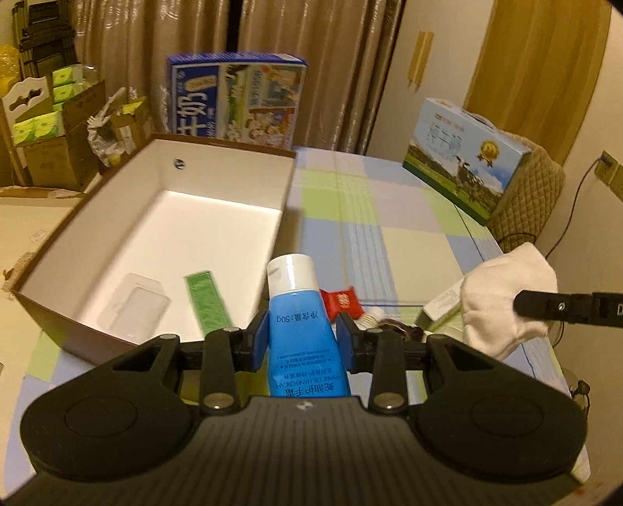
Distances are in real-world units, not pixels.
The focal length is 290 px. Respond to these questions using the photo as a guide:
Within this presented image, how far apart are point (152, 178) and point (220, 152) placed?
134 mm

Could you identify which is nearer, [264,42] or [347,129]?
[264,42]

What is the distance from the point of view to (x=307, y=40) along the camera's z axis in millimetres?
1177

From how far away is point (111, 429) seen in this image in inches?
1.65

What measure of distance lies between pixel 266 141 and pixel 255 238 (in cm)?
28.5

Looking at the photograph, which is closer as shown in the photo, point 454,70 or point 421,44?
point 454,70

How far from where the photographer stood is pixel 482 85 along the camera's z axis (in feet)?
1.885

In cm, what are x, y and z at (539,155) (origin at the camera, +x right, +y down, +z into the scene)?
(72.8, -28.3, 65.0)

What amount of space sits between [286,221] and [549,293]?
1.334 ft

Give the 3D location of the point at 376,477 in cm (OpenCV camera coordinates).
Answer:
(1.2, 4.0, 3.8)

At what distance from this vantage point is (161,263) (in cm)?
37.2

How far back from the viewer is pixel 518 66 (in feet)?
1.679

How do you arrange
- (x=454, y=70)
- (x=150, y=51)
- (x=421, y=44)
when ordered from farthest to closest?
(x=150, y=51)
(x=421, y=44)
(x=454, y=70)

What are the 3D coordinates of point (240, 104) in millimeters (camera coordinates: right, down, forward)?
(-129, -285, 521)

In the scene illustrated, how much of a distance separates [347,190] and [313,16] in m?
1.124

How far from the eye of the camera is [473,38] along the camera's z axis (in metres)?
0.536

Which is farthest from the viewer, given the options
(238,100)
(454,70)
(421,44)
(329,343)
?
(421,44)

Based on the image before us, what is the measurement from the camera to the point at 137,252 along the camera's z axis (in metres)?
0.376

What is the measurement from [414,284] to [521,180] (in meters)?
0.629

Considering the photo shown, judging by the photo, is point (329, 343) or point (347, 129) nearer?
point (329, 343)

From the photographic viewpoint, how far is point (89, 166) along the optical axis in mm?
947

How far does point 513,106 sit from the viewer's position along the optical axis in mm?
598

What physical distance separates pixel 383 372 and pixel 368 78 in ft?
4.923
